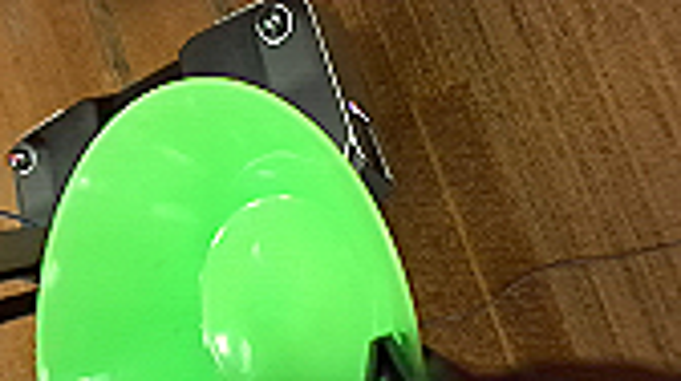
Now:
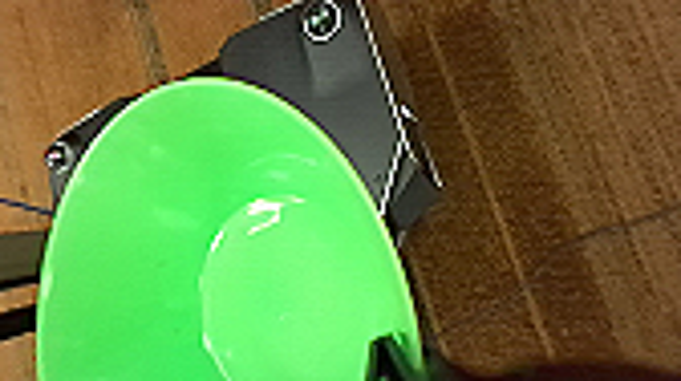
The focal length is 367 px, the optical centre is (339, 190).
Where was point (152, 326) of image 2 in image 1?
moved
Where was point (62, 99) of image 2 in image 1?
hidden
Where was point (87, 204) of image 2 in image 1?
moved
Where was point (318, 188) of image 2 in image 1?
moved
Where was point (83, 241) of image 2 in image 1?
moved
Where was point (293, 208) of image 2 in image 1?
moved
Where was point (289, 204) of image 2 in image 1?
moved
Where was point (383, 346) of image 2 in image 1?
on the gripper
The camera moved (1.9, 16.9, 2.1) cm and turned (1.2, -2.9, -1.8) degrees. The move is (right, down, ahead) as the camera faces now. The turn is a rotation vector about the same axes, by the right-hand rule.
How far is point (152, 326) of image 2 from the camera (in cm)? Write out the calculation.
In image 1: it moved, so can't triangulate
Depth by eye ≈ 17.5 cm
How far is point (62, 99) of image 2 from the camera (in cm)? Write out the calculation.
In image 1: hidden, so can't triangulate
Depth by eye ≈ 103.4 cm
